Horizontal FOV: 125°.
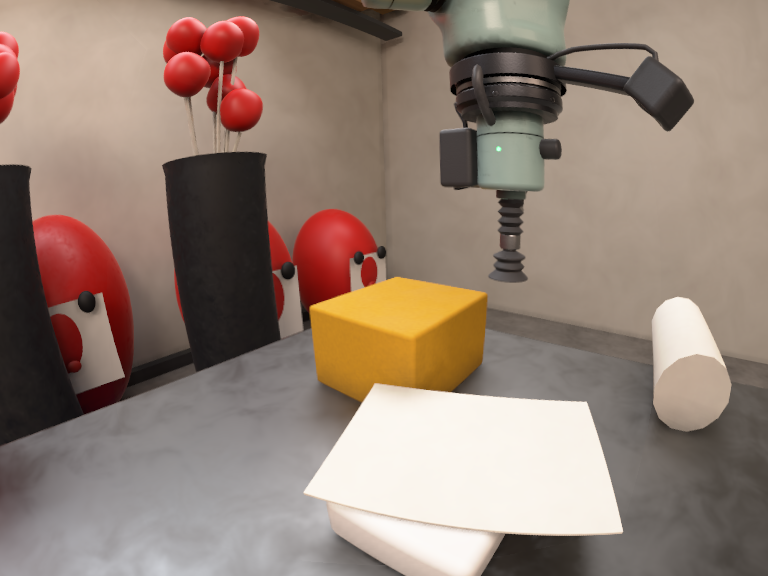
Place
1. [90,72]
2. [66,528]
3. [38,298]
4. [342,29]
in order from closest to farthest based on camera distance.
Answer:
[66,528] < [38,298] < [90,72] < [342,29]

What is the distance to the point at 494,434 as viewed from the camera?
0.27m

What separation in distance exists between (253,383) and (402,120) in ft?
10.00

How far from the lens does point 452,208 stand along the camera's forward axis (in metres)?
2.90

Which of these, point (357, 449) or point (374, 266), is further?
point (374, 266)

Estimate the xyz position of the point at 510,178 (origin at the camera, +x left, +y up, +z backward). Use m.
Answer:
(-0.067, 0.058, -0.174)

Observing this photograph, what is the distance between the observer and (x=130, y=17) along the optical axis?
4.129 ft

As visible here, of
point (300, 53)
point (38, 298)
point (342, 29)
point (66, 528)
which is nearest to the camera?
point (66, 528)

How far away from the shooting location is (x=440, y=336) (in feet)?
1.23

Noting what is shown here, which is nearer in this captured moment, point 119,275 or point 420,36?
point 119,275

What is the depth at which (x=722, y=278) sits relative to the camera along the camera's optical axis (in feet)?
5.25

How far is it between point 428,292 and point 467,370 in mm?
117

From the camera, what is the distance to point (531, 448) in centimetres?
24.6

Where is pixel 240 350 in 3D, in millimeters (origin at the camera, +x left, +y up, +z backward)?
(532, -232, -1221)

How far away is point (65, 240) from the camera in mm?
1050

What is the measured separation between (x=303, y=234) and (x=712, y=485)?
233.5cm

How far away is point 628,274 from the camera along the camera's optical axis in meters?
2.08

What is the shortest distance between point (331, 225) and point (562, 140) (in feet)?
5.75

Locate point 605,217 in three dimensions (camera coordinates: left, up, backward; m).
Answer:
(-1.553, 0.494, -2.104)

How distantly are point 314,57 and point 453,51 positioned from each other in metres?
2.86

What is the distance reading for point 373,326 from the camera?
0.37m

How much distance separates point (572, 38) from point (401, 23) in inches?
63.63

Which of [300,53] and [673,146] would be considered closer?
[673,146]
